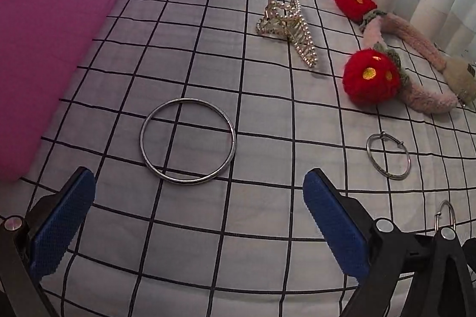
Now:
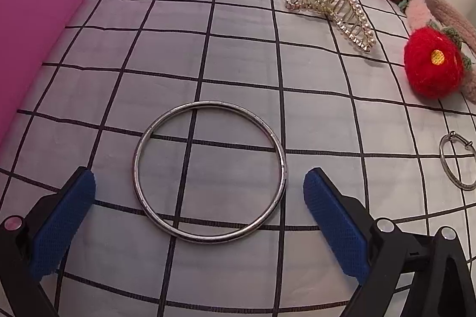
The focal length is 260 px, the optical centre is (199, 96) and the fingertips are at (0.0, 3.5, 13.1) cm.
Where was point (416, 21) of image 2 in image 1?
[368, 41]
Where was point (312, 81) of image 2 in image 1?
[264, 88]
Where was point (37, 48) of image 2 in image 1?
[73, 56]
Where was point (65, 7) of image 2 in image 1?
[92, 25]
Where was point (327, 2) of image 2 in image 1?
[288, 28]
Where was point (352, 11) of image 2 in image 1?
[305, 36]
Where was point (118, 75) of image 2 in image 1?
[131, 78]
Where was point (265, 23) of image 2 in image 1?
[237, 44]
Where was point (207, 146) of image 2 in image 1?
[186, 126]
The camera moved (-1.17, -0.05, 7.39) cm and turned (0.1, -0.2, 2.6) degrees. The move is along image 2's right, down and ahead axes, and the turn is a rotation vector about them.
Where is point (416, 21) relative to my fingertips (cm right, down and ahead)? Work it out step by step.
In image 1: (368, 41)
Lens distortion: too large to triangulate
Depth by eye ≈ 16.9 cm
Right of the camera ≈ 20.0 cm
Down from the camera ≈ -6.9 cm
From the fingertips = (right, down, depth) − fingertips = (20.0, -6.9, 16.9) − (0.0, 3.5, 13.1) = (20.0, -10.4, 3.8) cm
Would the fingertips close on that exact spot? no
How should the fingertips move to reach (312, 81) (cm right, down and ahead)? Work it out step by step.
In image 1: (264, 88)
Lens distortion: too large to triangulate
Depth by eye ≈ 14.7 cm
Right of the camera ≈ 6.8 cm
Down from the camera ≈ -0.9 cm
From the fingertips = (right, down, depth) − fingertips = (6.8, -0.9, 14.7) − (0.0, 3.5, 13.1) = (6.8, -4.4, 1.6) cm
Would the fingertips close on that exact spot? no
